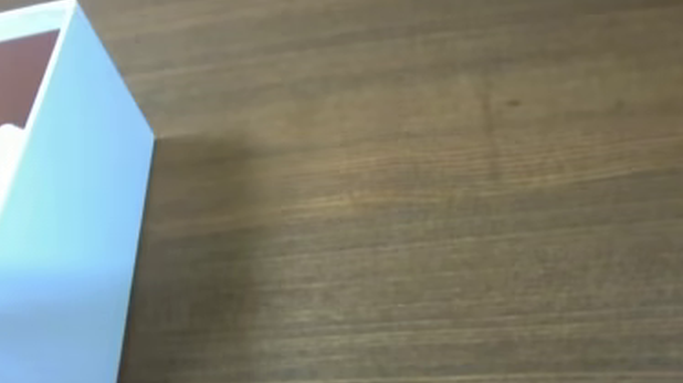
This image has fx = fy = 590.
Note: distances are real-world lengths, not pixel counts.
Estimate the distance that separates the spot at pixel [287, 61] and the spot at pixel [455, 90].
Answer: Roughly 11.8 cm
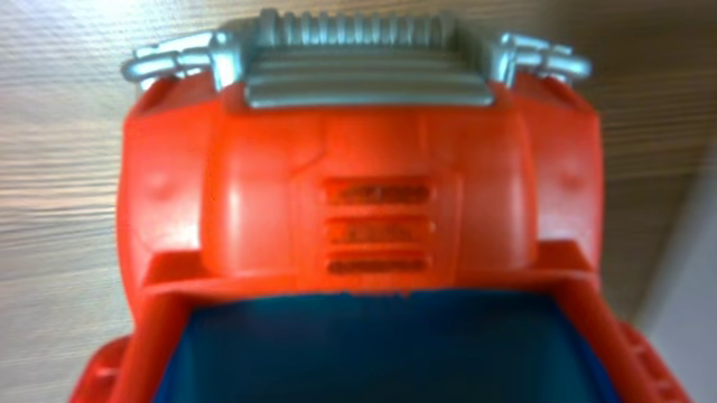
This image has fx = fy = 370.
Estimate the distance that separates the spot at pixel [667, 334] and the spot at pixel [100, 27].
Answer: Roughly 26.9 cm
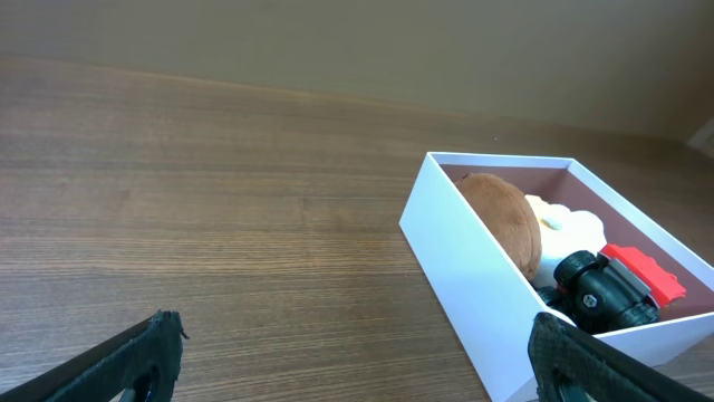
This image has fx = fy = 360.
Estimate the distance that separates the spot at pixel [90, 120] and the spot at pixel [225, 370].
Answer: Roughly 34.3 cm
